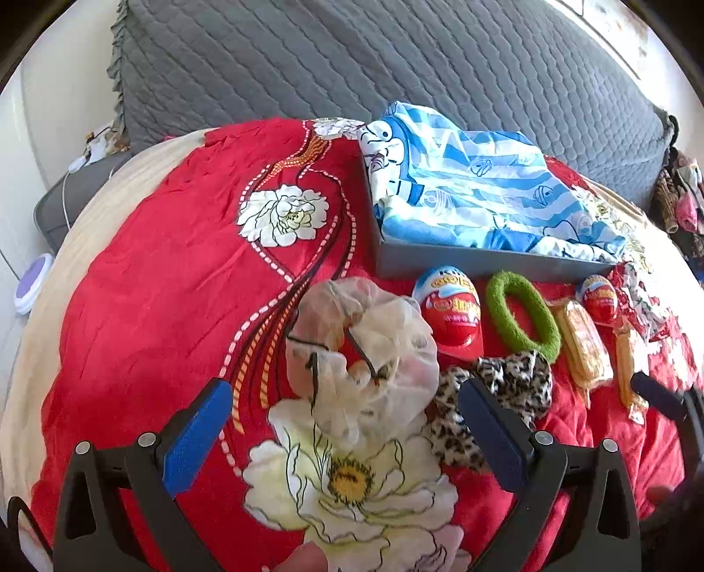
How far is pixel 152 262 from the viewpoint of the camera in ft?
0.620

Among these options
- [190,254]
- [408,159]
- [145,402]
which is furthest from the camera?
[408,159]

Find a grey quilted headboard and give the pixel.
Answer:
(352, 57)

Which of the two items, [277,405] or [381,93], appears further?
[381,93]

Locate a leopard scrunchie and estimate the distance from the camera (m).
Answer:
(506, 396), 0.145 m

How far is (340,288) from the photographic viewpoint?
0.564ft

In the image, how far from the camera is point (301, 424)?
14.4cm

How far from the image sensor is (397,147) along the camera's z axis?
0.840ft

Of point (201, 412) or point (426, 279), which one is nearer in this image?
point (201, 412)

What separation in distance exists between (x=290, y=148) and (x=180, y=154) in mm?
191

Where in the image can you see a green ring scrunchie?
(524, 317)

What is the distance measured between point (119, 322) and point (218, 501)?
0.486 ft

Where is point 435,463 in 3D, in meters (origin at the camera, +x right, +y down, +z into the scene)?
(0.052, 0.095, 0.134)

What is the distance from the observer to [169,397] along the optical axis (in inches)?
5.25

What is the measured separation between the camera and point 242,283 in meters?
0.191

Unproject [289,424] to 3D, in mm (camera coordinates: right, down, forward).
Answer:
(-34, 70, 142)

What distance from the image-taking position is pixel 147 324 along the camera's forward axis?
0.160m

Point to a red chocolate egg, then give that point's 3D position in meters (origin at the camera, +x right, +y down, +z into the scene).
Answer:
[453, 308], at (0.066, 0.004, 0.161)

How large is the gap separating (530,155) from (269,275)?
399 mm

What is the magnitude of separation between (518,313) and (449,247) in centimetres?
8.5

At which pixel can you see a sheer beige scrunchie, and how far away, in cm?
[365, 352], 13.4 cm

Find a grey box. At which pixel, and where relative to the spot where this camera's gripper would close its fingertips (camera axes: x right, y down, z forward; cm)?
(484, 260), offset (11.2, -6.9, 7.0)

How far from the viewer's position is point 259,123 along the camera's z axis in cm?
37.1
